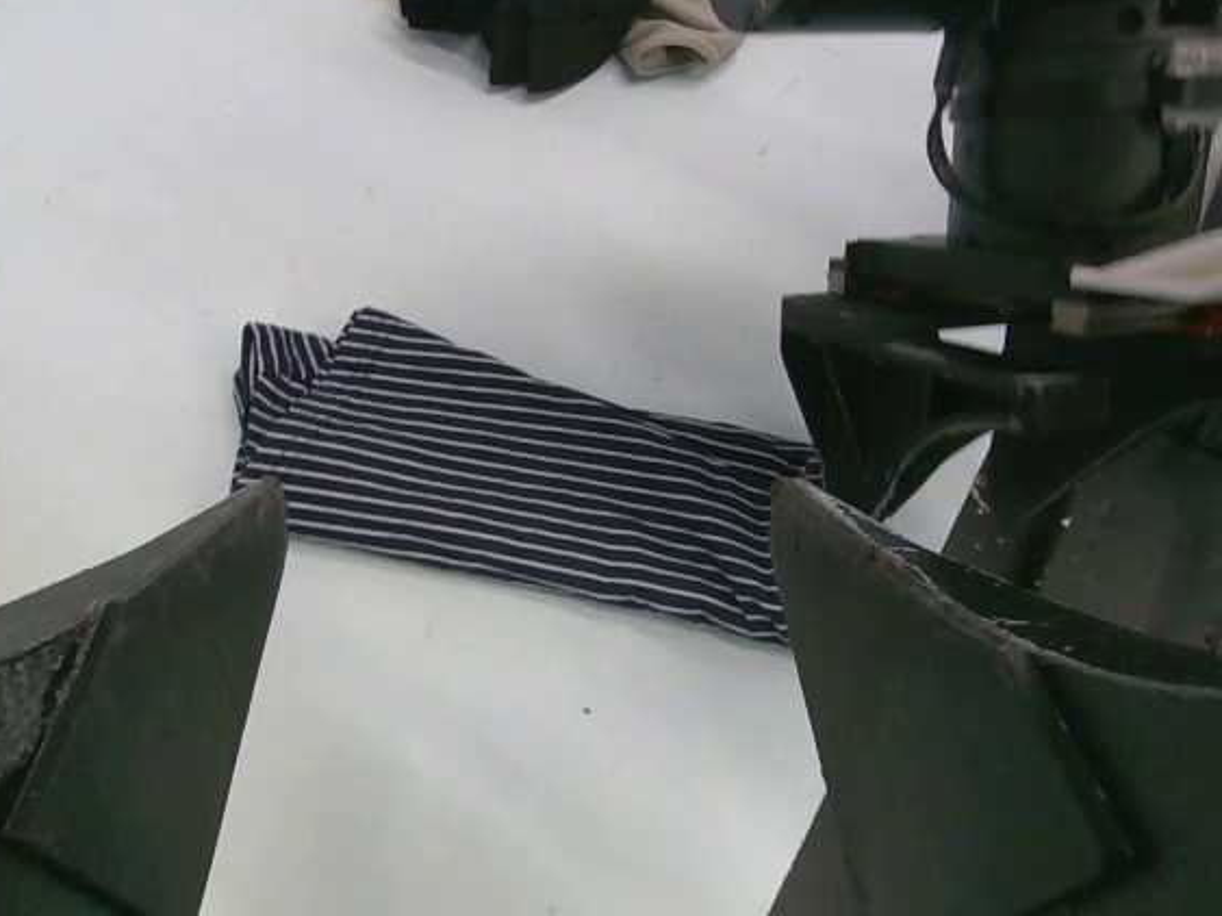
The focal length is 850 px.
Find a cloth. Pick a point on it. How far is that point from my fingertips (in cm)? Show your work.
Where the fingertips would meet: at (524, 502), depth: about 14.9 cm
Cloth: at (409, 448), depth: about 34.8 cm
Ahead = object depth - fingertip depth = 34.8 - 14.9 = 19.9 cm
Right of the fingertips: about -5.0 cm
Down from the fingertips: about 0.1 cm
Distance = sqrt(ahead^2 + right^2 + down^2) = sqrt(19.9^2 + (-5.0)^2 + 0.1^2) = 20.5 cm
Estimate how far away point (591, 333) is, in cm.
39.7
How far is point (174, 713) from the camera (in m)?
0.104
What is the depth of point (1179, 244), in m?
0.197
